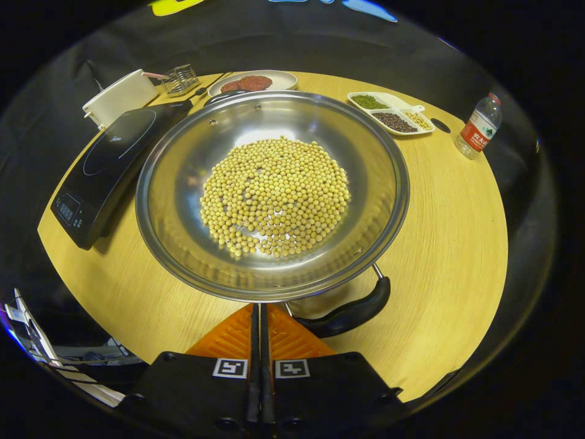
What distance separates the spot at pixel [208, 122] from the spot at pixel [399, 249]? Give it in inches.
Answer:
11.0 in.
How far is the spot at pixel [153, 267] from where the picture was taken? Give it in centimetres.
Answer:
19.1 cm.
